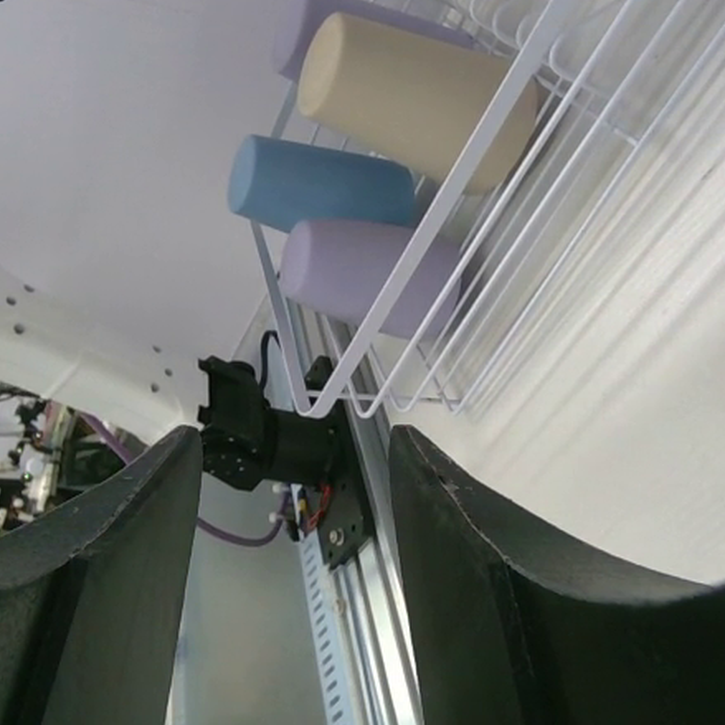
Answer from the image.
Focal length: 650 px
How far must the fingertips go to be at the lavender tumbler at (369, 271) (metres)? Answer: About 0.277 metres
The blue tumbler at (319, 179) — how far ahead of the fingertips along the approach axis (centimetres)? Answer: About 31.9 centimetres
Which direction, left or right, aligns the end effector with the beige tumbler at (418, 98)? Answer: Right
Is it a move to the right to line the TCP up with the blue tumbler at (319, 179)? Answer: Yes
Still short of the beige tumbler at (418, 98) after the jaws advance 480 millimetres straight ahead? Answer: No
